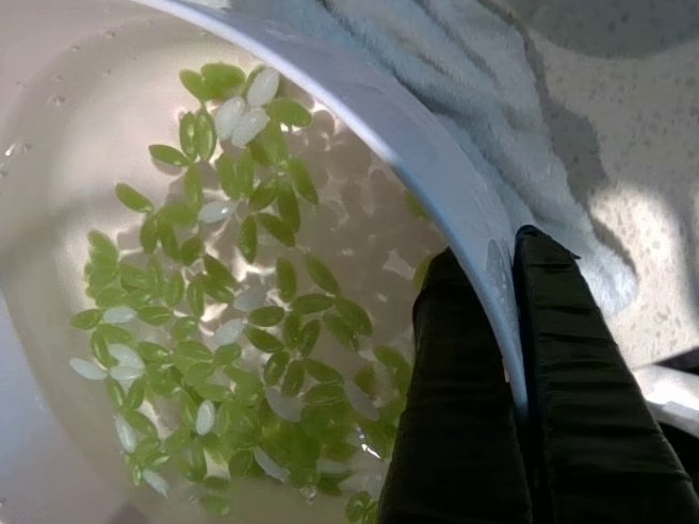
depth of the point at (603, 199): 28.3 cm.
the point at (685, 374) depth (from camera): 99.0 cm.
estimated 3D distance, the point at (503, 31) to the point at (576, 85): 3.7 cm.
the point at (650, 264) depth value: 28.8 cm.
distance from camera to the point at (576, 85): 26.7 cm.
